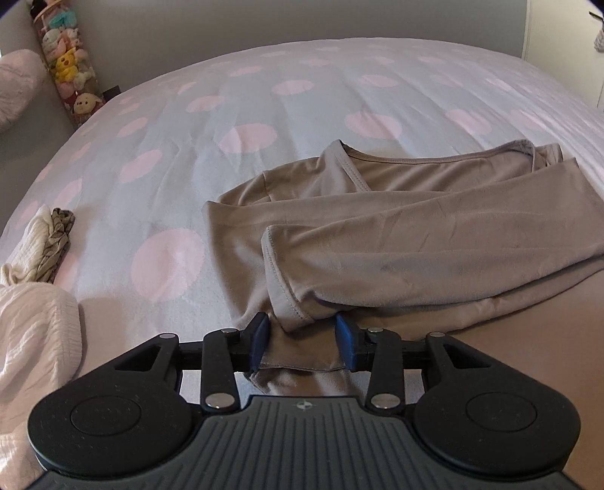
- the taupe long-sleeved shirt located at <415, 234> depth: 7.5 inches
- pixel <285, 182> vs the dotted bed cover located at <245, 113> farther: the dotted bed cover located at <245, 113>
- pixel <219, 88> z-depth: 18.0 inches
